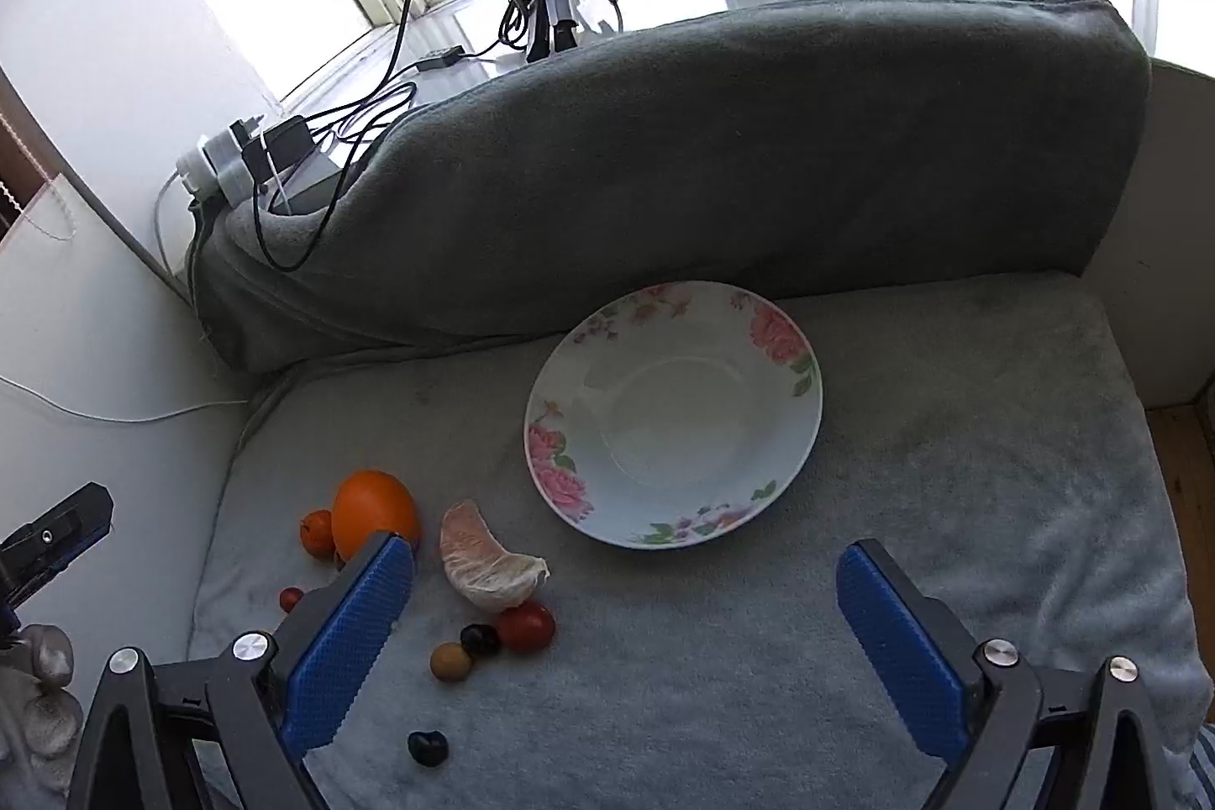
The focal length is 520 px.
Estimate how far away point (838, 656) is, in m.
0.215
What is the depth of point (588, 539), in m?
0.299
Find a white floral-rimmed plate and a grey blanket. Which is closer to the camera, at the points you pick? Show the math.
White floral-rimmed plate: at (673, 412), depth: about 32.1 cm
Grey blanket: at (785, 702), depth: about 21.1 cm
Depths: 21.1 < 32.1
Closer: grey blanket
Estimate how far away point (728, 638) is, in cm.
24.1
